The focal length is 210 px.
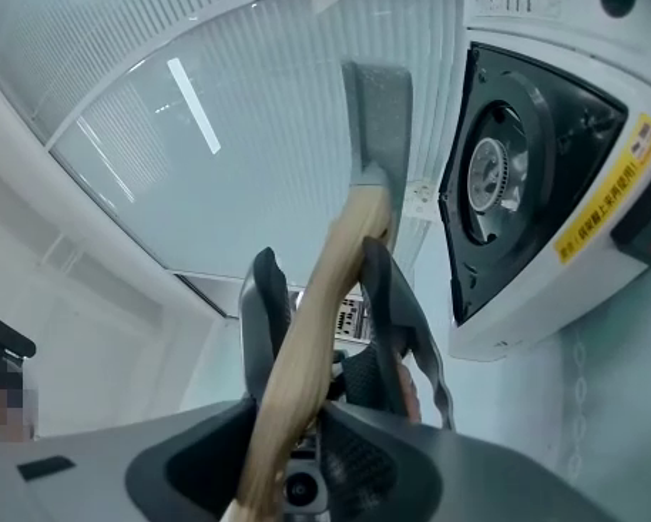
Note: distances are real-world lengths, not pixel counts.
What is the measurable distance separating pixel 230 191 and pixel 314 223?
327 millimetres

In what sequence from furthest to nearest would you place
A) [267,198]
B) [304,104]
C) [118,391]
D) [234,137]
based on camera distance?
1. [118,391]
2. [267,198]
3. [234,137]
4. [304,104]

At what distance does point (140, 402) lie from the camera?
168.2 centimetres

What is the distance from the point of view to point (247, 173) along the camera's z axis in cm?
65.2

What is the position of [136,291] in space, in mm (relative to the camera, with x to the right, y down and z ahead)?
(-2304, 302, 1989)

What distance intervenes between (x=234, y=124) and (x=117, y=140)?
1.673 feet

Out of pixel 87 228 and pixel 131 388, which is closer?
pixel 87 228

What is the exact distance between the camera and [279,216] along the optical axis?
791mm

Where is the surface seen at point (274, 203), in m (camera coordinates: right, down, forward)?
(-0.175, -0.208, 0.745)

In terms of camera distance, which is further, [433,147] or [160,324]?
[160,324]

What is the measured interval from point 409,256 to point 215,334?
81.82 inches

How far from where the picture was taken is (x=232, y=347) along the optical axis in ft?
6.352

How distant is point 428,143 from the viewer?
51.2 cm

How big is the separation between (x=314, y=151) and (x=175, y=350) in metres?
2.659

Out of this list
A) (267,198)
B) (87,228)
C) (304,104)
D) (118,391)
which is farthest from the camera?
(118,391)

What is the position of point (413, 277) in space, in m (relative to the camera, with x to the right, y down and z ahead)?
(0.406, 0.067, 0.983)

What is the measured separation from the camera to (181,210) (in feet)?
2.703

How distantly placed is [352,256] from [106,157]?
1.117 m

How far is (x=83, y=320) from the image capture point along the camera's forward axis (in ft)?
4.097

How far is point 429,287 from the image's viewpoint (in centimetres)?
71.8

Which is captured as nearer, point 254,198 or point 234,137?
point 234,137

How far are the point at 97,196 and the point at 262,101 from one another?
3.622ft

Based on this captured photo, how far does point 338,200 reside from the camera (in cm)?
69.8
